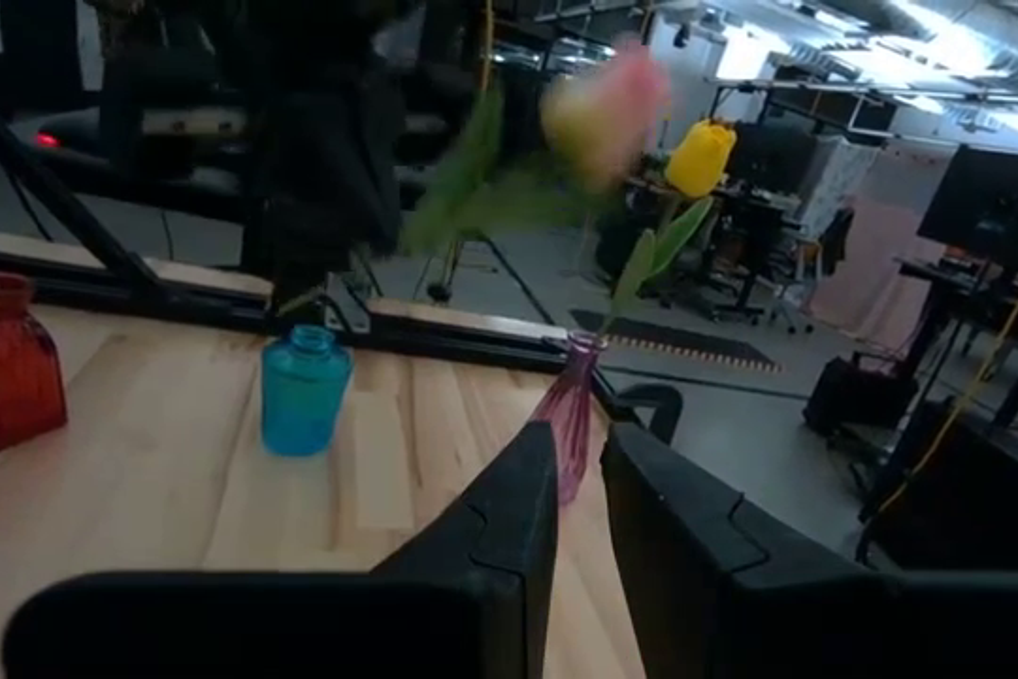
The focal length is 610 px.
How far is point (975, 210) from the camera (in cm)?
250.2
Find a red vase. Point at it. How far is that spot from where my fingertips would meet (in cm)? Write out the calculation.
Where the fingertips would meet: pixel (585, 445), depth ≈ 10.9 cm
Red vase: pixel (2, 385), depth ≈ 40.0 cm
Forward = object depth − fingertip depth = 40.0 − 10.9 = 29.1 cm
Right of the fingertips ≈ -35.7 cm
Down from the fingertips ≈ 1.1 cm
Distance = √(forward² + right² + down²) = √(29.1² + (-35.7)² + 1.1²) = 46.1 cm
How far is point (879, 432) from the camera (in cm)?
301.8
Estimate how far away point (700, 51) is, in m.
5.359
